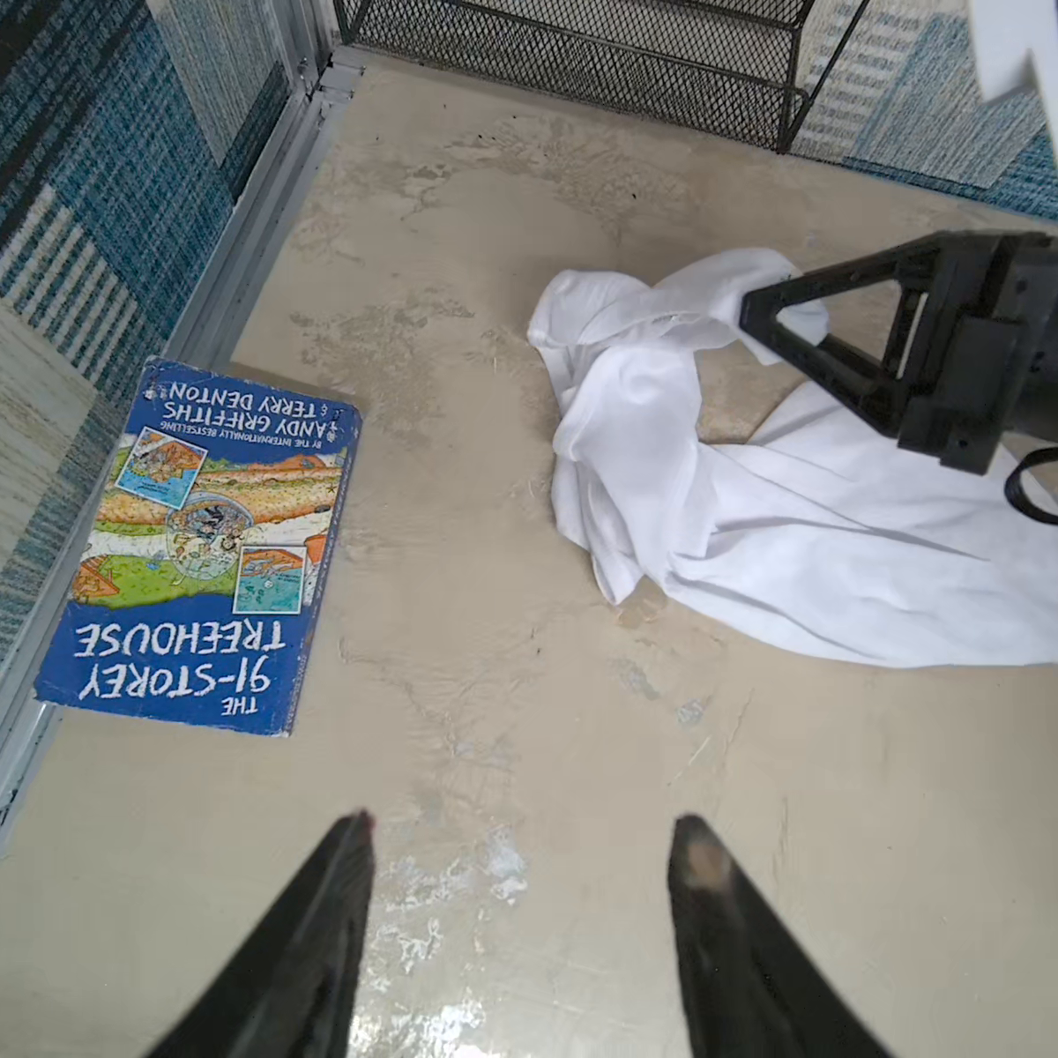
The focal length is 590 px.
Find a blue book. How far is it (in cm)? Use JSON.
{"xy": [196, 589], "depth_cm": 34.7}
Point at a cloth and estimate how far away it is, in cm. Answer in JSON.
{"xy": [819, 538], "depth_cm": 38.8}
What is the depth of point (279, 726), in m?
0.329
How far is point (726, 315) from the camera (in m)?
0.269
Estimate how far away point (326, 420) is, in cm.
39.0
